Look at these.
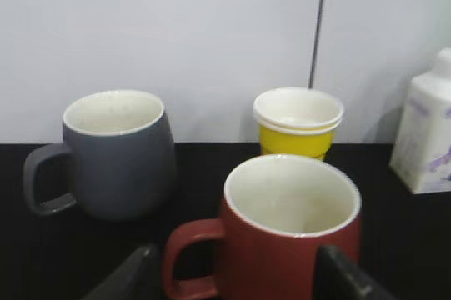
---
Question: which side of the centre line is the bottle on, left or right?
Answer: Right

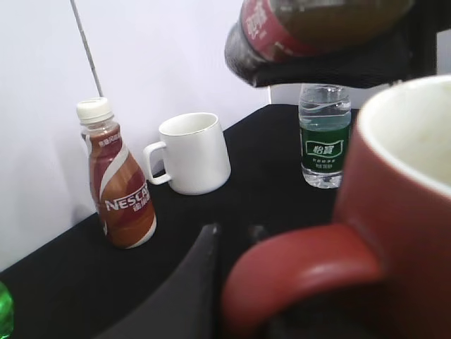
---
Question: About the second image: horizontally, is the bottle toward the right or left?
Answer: Left

